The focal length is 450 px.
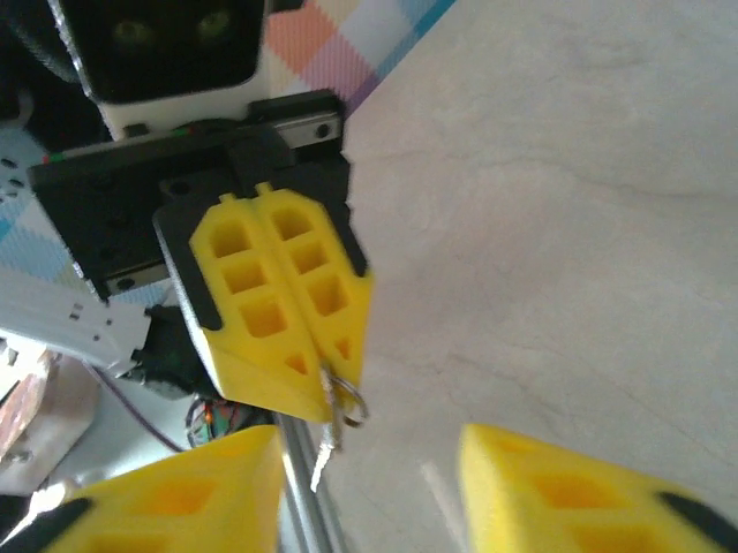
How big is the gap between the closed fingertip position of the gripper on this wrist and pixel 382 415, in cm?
33.6

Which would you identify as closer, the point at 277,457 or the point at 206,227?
the point at 277,457

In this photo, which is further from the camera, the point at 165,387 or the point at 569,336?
the point at 165,387

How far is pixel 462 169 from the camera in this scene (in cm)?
48.2

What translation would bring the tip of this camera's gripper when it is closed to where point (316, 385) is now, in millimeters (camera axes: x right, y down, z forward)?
(-14, -7, 25)

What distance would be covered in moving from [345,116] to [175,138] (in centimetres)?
6.3

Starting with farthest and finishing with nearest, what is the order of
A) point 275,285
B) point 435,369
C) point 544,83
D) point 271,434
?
point 544,83 → point 435,369 → point 275,285 → point 271,434

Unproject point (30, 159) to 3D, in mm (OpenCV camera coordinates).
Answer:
(-144, -51, 194)

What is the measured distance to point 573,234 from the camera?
0.37 meters

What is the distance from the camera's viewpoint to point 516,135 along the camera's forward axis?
1.491 ft

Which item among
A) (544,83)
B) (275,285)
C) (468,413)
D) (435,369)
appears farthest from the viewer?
(544,83)

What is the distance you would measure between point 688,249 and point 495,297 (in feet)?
0.47

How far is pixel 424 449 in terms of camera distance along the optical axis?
0.37 metres

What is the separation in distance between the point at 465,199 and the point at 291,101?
1.070 feet

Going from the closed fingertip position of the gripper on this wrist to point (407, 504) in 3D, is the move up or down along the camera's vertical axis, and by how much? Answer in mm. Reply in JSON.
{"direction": "down", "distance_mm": 148}

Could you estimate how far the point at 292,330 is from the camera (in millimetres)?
120

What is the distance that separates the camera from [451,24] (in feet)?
2.00

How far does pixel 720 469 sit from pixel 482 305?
192 mm

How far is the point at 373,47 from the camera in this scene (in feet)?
2.28

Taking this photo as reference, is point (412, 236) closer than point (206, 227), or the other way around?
point (206, 227)

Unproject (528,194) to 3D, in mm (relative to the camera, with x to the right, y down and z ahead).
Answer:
(152, -77, 415)

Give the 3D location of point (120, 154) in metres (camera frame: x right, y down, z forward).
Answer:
(-0.070, -0.036, 0.130)

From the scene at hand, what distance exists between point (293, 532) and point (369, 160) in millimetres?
437

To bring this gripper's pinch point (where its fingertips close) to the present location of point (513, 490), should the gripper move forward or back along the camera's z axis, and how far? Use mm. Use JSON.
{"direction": "back", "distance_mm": 28}

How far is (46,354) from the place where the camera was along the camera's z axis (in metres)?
0.75

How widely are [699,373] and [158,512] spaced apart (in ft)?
1.05

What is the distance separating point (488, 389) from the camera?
36.1 centimetres
